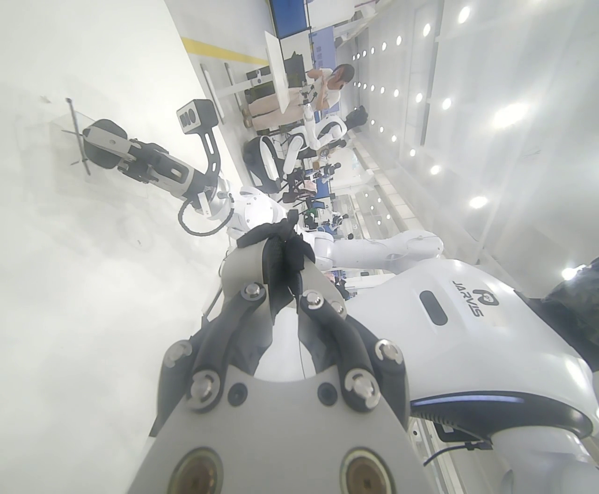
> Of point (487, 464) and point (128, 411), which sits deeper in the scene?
point (487, 464)
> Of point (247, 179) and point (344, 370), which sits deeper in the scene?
point (247, 179)
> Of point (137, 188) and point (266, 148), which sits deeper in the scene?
point (266, 148)
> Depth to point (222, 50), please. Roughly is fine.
2.4 metres
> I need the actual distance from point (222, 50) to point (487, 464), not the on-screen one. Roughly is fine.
6.7 metres
